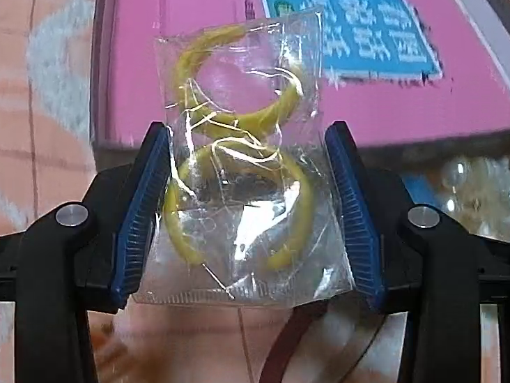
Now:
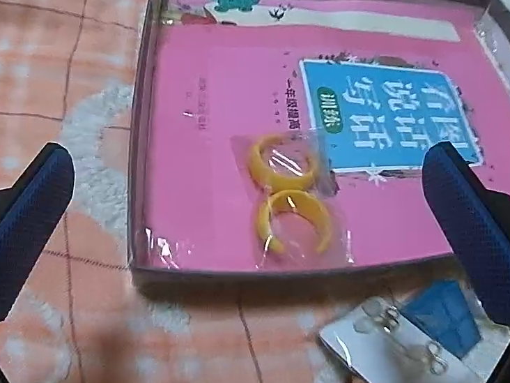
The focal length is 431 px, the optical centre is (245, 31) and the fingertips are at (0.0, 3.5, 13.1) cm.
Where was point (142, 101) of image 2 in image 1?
[104, 4]
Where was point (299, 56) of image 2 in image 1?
out of view
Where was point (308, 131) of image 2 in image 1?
[266, 38]
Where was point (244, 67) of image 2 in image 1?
out of view
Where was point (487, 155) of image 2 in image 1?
[446, 68]
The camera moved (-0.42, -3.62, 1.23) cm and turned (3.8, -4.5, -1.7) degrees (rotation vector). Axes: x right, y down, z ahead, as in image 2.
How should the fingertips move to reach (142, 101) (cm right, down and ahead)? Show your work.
Same point in image 1: (104, 4)
Lens distortion: small
Without the rotation = (104, 4) rotated by (-3.8, 4.5, 1.7) degrees = (141, 29)
Disparity in y = 29 − 101 = -72 px
Pixels from centre = 29 − 31 = -2 px
Depth = (focal length × move down − pixels from centre × move ahead) ÷ disparity = (431 × (-3.62) − (-2) × 1.23) ÷ (-72) = (-1560.22 − (-2.46)) ÷ (-72) = -1557.76 ÷ (-72) = 21.6 cm
Right of the camera = (x − centre x) × depth ÷ focal length = (142 − 245) × 21.6 ÷ 431 = -5.2 cm
Down from the camera = (y − centre y) × depth ÷ focal length = (101 − 31) × 21.6 ÷ 431 = 3.5 cm
Offset = (right, down, depth) − fingertips = (-5.2, 3.5, 21.6) − (0.0, 3.5, 13.1) = (-5.2, 0.0, 8.5) cm
Would closing now pinch that exact spot? no
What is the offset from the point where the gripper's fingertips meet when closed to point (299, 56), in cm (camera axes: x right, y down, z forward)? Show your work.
Same point in image 1: out of view, so can't triangulate
Depth ≈ 28.8 cm
Right of the camera = (x − centre x) × depth ÷ focal length = (299 − 245) × 28.8 ÷ 431 = 3.6 cm
Down from the camera = (y − centre y) × depth ÷ focal length = (56 − 31) × 28.8 ÷ 431 = 1.7 cm
Offset = (right, down, depth) − fingertips = (3.6, 1.7, 28.8) − (0.0, 3.5, 13.1) = (3.6, -1.8, 15.7) cm
Would closing now pinch that exact spot? no
